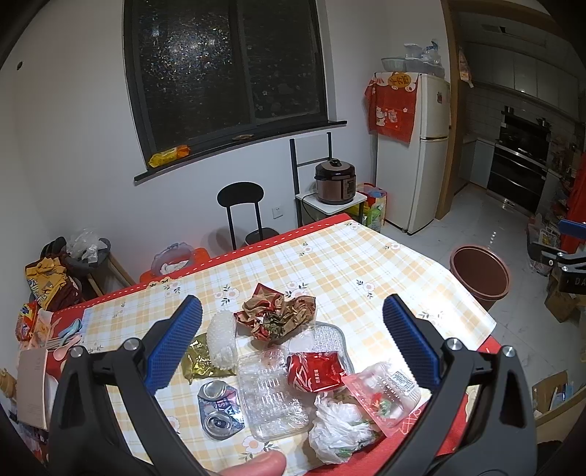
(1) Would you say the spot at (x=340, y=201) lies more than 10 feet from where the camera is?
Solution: No
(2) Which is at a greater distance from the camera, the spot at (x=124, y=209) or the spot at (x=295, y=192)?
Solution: The spot at (x=295, y=192)
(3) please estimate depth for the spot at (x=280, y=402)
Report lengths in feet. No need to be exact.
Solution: Approximately 1 foot
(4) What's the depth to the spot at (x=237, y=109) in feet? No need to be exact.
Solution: Approximately 4 feet
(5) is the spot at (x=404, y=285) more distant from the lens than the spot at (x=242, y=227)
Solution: No
